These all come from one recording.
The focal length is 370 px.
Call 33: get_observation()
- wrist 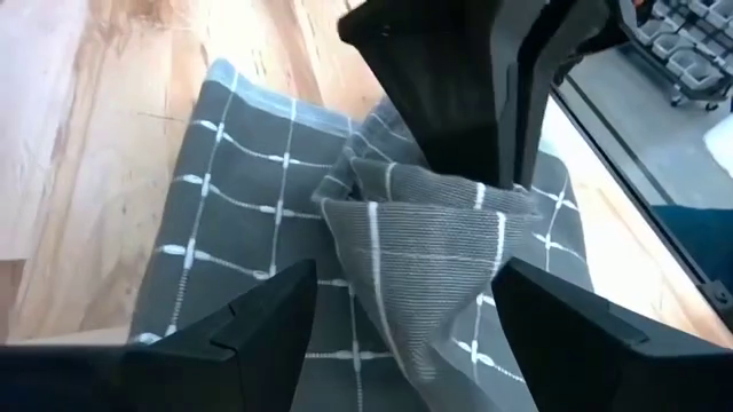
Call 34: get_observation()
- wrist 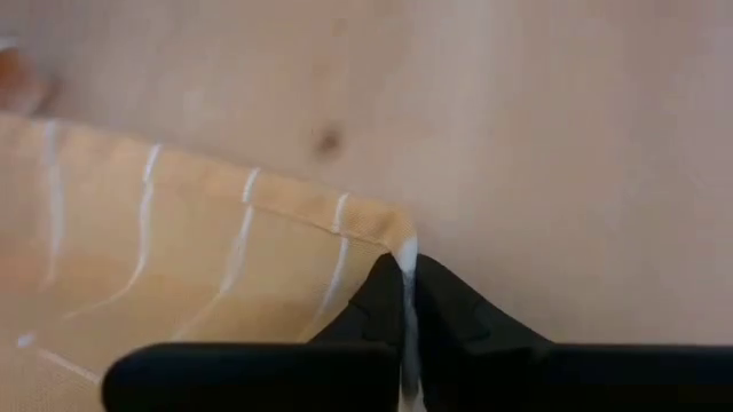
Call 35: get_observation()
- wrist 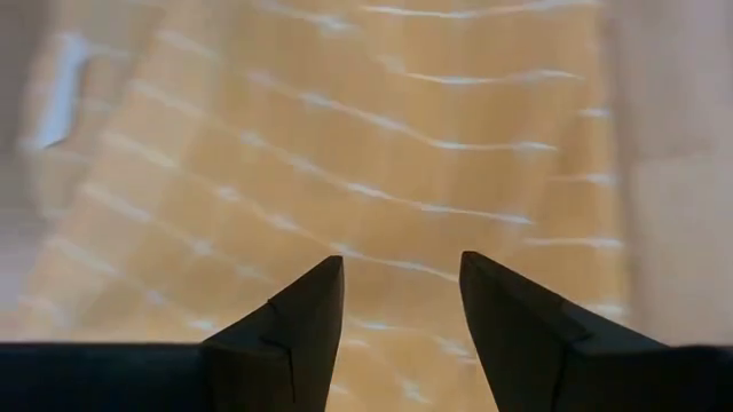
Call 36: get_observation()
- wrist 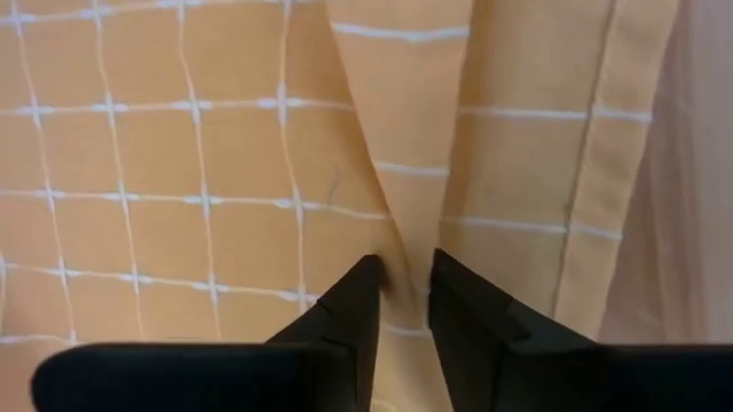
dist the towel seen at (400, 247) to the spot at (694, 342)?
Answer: Approx. 3.2 in
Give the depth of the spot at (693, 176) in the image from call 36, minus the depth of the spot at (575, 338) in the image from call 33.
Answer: 0.9 in
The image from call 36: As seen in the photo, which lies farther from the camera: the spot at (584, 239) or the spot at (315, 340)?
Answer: The spot at (584, 239)
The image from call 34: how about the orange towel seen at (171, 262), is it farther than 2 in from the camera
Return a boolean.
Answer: True
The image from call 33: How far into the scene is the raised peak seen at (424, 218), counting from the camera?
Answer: Approx. 3.8 in
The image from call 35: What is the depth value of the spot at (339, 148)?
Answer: Approx. 7.6 in
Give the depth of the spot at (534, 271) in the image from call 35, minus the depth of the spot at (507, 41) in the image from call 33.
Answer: 3.4 in
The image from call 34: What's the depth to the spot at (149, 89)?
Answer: Approx. 4.8 in
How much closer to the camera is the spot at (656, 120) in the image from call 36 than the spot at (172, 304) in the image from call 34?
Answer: 1.1 in
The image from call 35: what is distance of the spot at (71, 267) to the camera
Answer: Approx. 8.0 in
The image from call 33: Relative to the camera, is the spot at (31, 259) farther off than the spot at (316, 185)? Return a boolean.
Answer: False
